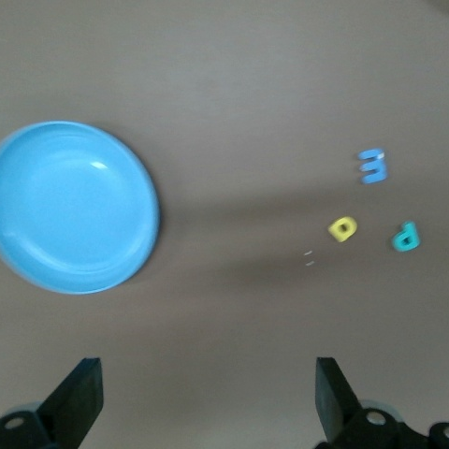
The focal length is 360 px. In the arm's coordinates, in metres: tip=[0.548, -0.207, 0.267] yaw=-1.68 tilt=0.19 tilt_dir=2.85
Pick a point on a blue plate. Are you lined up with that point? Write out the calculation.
Blue plate: at (69, 207)
Going straight down, the gripper lands at: (231, 217)
Offset right in the picture ≈ -0.189 m
Offset up in the picture ≈ 0.018 m
Picture right, in the arm's axes = (cos(yaw), sin(yaw)) = (cos(-1.68), sin(-1.68)) = (-0.109, -0.994)
Picture up, in the arm's axes = (-sin(yaw), cos(yaw)) = (0.994, -0.109)
Move = offset right × picture right + offset up × picture up = -0.189 × (-0.109, -0.994) + 0.018 × (0.994, -0.109) = (0.038, 0.186) m
Goal = tip + move = (0.548, -0.207) + (0.038, 0.186) = (0.586, -0.021) m
Length of the move = √(0.038² + 0.186²) = 0.190 m
Lined up (within 0.02 m)? 0.190 ≥ 0.02, so no
